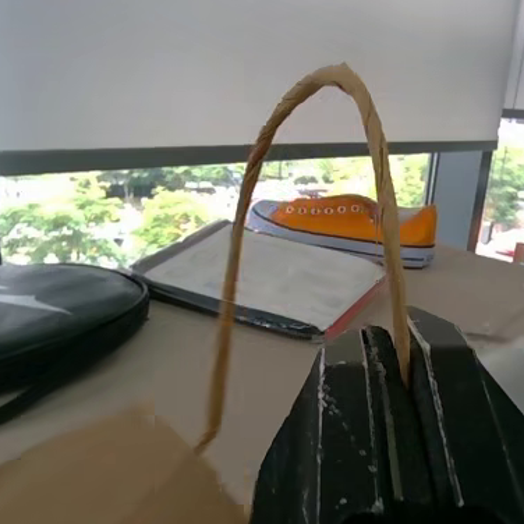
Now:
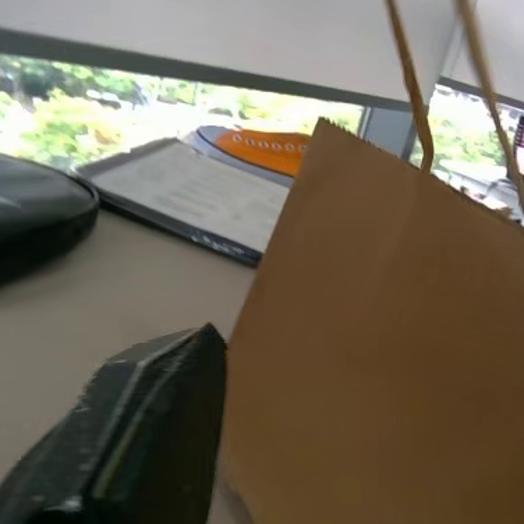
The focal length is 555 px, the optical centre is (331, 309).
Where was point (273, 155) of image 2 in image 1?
[327, 219]
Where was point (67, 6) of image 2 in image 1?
[122, 118]
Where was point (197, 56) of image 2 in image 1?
[249, 138]
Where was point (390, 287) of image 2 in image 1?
hidden
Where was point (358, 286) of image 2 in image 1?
hidden
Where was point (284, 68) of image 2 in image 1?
[338, 133]
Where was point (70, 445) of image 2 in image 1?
on the gripper
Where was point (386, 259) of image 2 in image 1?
hidden
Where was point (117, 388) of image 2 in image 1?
on the gripper
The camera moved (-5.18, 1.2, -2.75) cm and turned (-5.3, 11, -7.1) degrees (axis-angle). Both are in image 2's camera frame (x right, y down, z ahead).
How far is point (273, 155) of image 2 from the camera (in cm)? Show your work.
Same point in image 1: (327, 219)
Lens distortion: small
With the camera's turn undone = (327, 219) rotated by (5.3, -11, 7.1) degrees = (233, 157)
Shift in x = 233 − 273 = -40 px
Pixels from centre = 233 − 331 = -98 px
Depth = (focal length × move right − pixels from centre × move ahead) / shift = (555 × (-5.18) − (-98) × (-2.75)) / (-40) = (-2874.9 − 269.5) / (-40) = -3144.4 / (-40) = 78.6 cm
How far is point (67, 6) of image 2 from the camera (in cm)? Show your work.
Same point in image 1: (122, 118)
Lens distortion: too large to triangulate
Depth by eye ≈ 69.5 cm
